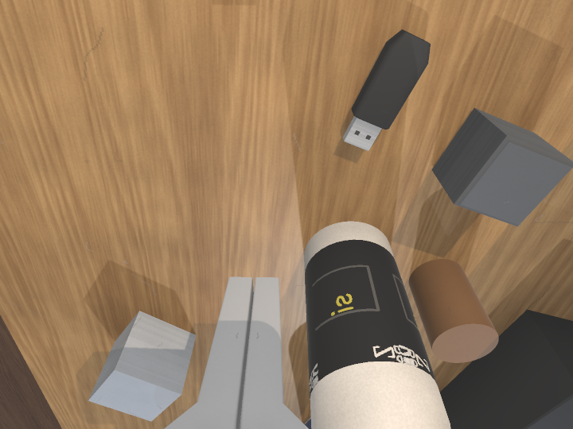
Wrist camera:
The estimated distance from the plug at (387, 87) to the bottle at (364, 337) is 9.3 centimeters.
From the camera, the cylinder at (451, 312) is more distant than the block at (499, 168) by 4.0 centimeters.
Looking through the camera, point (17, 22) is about 13.8 centimeters away.
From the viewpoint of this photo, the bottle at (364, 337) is 13.4 centimeters away.
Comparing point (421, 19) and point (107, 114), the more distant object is point (107, 114).
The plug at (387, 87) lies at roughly 14.1 centimeters from the camera.
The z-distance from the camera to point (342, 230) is 18.5 centimeters.
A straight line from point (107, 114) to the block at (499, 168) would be 15.9 centimeters long.
